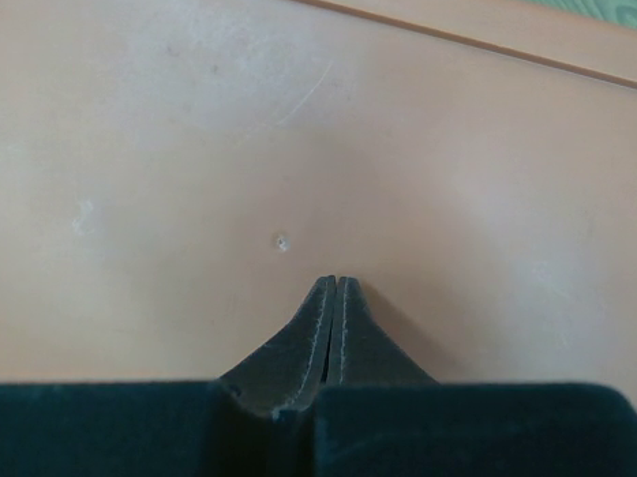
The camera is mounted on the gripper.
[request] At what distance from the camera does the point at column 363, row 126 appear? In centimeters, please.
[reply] 14.2
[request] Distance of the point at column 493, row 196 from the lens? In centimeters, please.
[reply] 14.1
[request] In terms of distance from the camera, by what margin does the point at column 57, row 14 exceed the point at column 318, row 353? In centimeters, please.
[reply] 5.6
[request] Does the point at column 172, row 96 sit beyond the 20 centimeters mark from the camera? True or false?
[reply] false
